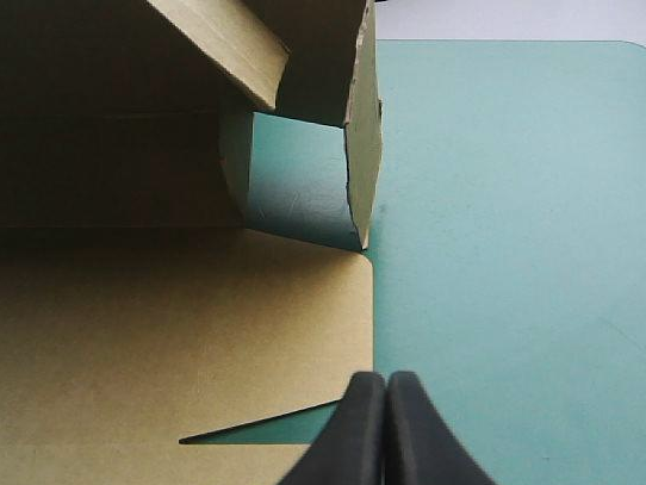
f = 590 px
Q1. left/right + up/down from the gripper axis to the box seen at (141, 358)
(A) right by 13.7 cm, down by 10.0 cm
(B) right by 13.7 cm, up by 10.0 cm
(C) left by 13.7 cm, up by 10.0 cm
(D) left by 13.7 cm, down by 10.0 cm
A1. D

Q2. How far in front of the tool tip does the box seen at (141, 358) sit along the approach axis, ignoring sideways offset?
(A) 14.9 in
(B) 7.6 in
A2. B

